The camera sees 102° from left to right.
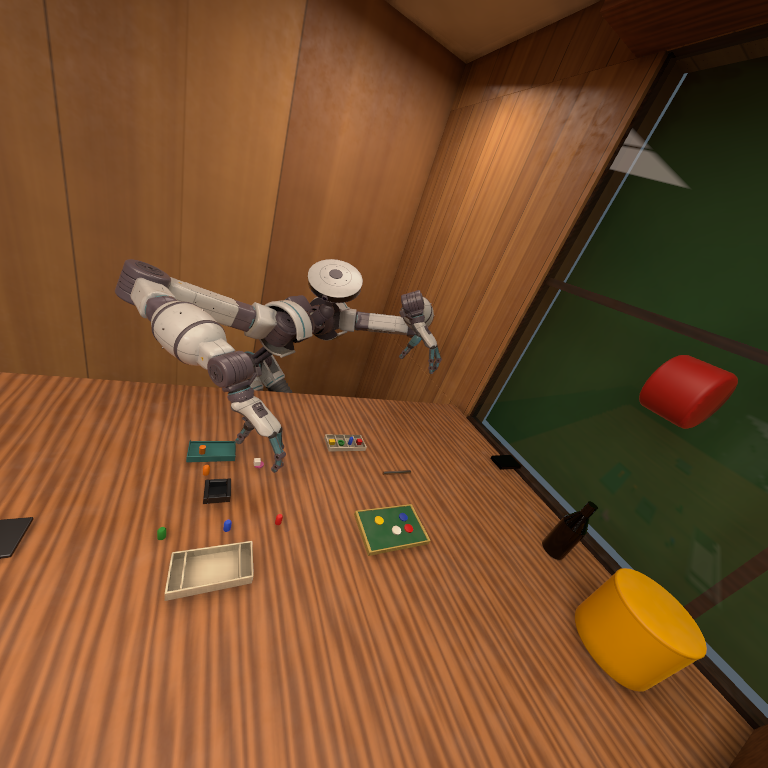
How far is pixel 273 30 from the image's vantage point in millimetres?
1550

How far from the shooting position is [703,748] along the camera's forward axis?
647 mm

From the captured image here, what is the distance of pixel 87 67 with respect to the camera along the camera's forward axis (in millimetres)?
1405

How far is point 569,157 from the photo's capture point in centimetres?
125.9

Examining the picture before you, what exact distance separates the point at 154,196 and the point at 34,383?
4.448 feet

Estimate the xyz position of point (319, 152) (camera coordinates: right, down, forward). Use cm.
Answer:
(-39.5, -141.9, 188.1)

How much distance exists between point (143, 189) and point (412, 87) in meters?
1.68

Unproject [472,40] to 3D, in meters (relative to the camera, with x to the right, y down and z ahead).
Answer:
(0.487, -1.891, 1.690)

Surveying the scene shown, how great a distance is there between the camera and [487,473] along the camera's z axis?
1.25 meters

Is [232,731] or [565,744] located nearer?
[232,731]

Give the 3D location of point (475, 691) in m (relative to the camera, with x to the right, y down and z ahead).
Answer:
(0.180, 0.604, 0.603)

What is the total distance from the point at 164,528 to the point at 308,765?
47.9 cm

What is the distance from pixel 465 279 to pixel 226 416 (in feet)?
4.63

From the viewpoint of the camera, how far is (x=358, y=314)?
5.418 ft

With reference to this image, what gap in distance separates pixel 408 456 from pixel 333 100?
204.7 cm

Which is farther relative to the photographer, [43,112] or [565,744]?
[43,112]

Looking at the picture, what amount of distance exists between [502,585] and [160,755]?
746 mm

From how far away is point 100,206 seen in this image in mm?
1660

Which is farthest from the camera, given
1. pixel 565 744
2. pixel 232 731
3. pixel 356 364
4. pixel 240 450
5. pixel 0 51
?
pixel 356 364

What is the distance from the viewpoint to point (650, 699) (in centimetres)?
69.7

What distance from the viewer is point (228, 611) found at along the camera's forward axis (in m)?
0.58

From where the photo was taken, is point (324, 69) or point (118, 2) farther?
point (324, 69)

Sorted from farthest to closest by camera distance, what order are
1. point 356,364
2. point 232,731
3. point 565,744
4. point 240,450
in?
point 356,364, point 240,450, point 565,744, point 232,731
